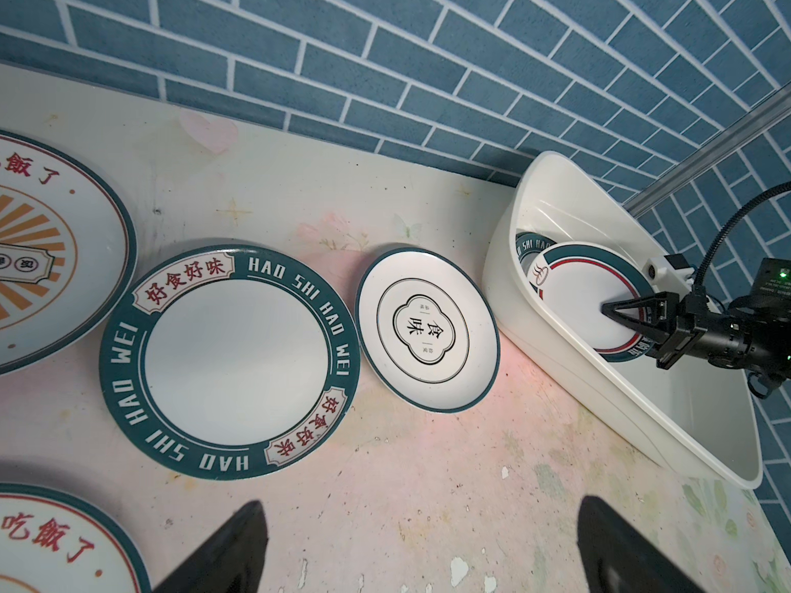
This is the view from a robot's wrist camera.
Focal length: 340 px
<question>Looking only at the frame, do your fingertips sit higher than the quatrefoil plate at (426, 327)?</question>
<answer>no</answer>
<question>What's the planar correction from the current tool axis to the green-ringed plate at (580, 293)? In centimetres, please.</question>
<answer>21.6 cm right, 11.0 cm down</answer>
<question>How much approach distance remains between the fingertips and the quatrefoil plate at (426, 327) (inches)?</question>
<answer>~10.5 in</answer>
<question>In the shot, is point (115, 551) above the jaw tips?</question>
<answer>no</answer>
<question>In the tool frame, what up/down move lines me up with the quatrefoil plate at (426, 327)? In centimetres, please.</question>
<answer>10.4 cm down</answer>
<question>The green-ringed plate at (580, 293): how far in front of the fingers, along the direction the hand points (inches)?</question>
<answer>~14.4 in</answer>
